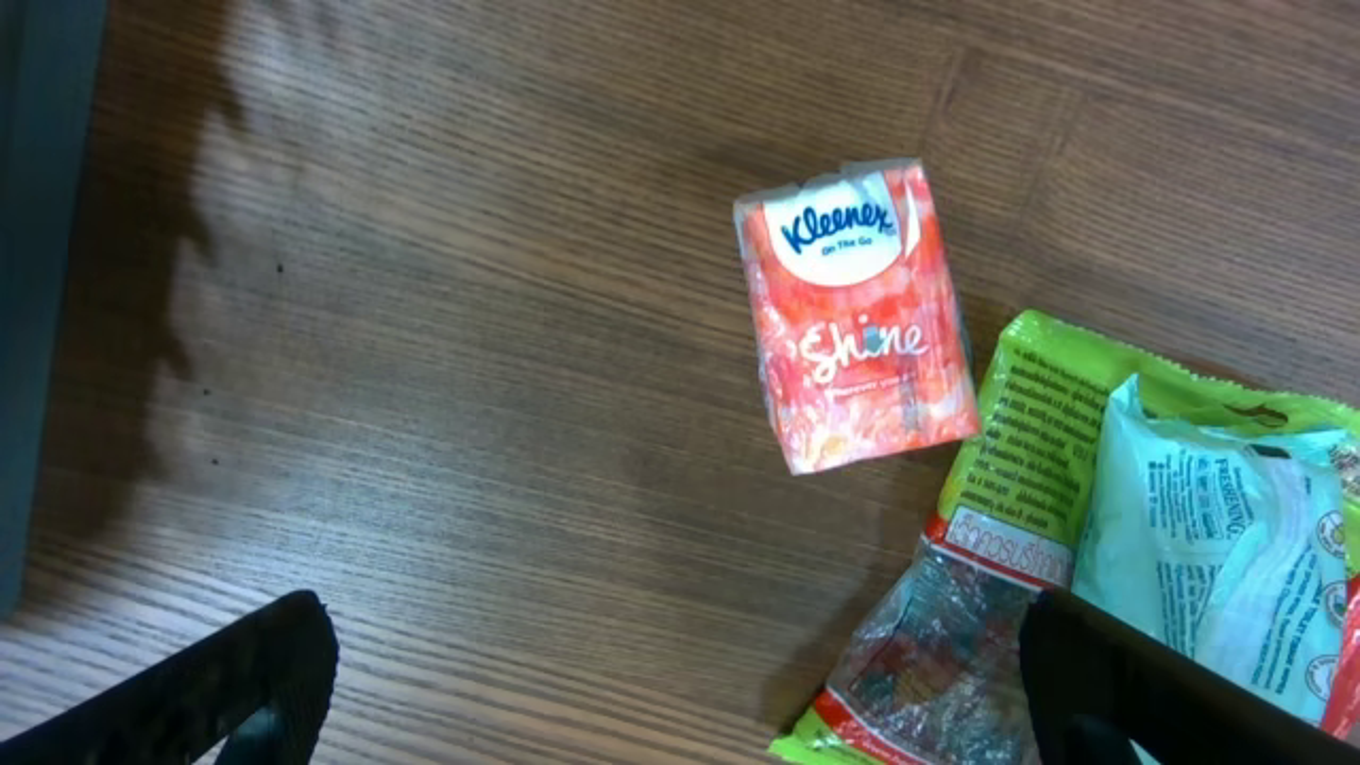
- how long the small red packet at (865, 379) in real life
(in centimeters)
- I'd say 7.4 cm.
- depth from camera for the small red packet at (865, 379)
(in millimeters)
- Approximately 180 mm.
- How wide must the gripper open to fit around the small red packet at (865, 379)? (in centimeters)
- Close to 5.1 cm.
